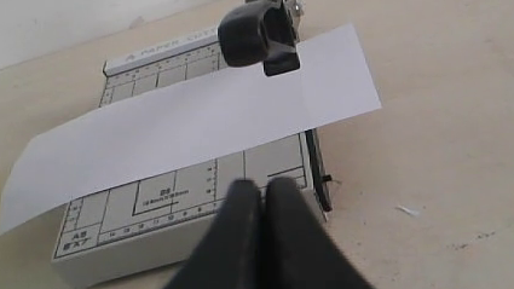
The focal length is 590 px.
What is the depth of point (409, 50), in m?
0.492
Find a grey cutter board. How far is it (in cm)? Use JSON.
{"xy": [137, 226], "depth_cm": 38.3}
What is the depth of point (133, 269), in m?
0.392
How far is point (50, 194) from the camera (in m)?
0.444
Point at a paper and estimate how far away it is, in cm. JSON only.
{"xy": [190, 122], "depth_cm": 45.2}
